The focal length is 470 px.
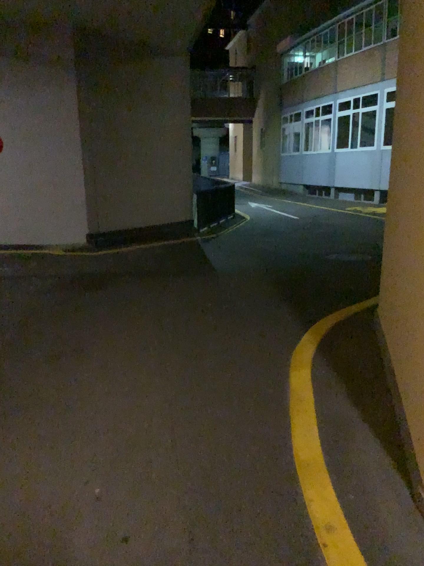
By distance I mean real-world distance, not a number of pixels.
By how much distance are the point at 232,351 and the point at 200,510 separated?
1801 mm

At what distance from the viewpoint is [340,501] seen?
2.10 metres

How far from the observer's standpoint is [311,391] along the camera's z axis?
10.2 ft

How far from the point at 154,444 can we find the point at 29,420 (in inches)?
32.1

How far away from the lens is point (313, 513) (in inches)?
80.4

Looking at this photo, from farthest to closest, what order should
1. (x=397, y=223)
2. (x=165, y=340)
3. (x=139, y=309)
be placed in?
(x=139, y=309)
(x=165, y=340)
(x=397, y=223)

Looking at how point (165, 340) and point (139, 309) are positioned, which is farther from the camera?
point (139, 309)

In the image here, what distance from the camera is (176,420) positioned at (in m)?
2.79

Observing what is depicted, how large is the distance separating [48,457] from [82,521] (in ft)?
1.70

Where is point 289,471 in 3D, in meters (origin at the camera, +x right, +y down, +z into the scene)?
(0.39, 0.96, 2.32)

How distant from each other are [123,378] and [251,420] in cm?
103

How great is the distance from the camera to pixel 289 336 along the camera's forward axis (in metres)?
4.11

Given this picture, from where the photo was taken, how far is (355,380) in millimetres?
3236

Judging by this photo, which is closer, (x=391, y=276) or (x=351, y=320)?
(x=391, y=276)

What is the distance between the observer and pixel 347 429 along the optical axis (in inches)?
104

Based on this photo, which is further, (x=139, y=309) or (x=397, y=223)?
(x=139, y=309)

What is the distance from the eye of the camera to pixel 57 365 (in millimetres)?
3557

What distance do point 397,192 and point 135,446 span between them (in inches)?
100

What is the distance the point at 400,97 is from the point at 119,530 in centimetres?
314

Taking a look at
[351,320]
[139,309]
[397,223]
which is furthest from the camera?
[139,309]

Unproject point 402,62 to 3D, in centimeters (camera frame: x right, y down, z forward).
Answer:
(129, -145, 316)

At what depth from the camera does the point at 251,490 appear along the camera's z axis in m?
2.19

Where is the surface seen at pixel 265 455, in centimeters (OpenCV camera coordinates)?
(28, 93, 244)
